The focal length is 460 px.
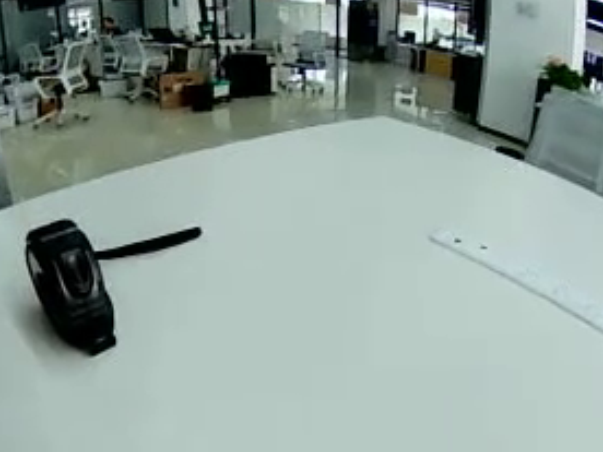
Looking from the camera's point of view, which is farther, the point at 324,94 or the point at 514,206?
the point at 324,94

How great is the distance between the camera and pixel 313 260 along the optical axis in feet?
1.578

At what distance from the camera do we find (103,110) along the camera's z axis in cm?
450.9

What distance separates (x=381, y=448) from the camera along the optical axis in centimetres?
27.3

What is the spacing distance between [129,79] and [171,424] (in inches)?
204.35

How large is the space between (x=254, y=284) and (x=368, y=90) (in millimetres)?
5554

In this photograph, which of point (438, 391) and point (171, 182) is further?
point (171, 182)

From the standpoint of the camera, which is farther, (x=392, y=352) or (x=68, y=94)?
(x=68, y=94)

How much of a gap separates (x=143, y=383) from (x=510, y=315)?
0.352 m

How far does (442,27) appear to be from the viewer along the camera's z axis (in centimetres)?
591.3

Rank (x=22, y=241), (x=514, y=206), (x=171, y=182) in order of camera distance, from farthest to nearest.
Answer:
1. (x=514, y=206)
2. (x=171, y=182)
3. (x=22, y=241)

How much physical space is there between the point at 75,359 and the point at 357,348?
22.3 cm

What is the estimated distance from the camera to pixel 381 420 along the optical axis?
295 millimetres

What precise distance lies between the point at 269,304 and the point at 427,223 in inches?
11.43

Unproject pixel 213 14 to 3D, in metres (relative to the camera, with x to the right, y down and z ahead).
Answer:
(-0.929, -2.657, 5.276)

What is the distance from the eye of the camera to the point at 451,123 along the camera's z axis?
5026 mm

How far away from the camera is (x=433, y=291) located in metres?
0.453

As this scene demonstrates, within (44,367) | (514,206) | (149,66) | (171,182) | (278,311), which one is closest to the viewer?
(44,367)

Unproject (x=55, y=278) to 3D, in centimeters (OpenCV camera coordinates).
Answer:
(-17.8, 3.5, 30.2)

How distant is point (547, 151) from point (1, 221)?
166.8cm

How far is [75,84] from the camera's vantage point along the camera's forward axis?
4.332m

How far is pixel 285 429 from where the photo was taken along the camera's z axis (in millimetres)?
279

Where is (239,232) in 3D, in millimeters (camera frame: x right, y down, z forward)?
(-71, 7, 529)
